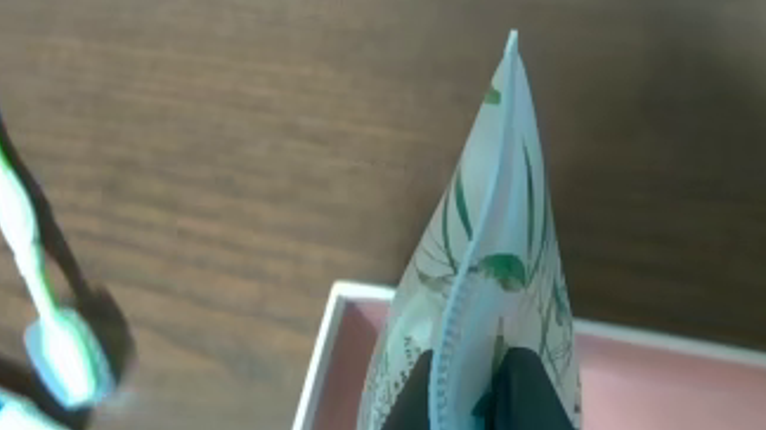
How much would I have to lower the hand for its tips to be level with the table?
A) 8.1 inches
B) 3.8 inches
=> A) 8.1 inches
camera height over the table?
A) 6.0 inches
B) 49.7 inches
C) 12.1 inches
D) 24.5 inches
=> C) 12.1 inches
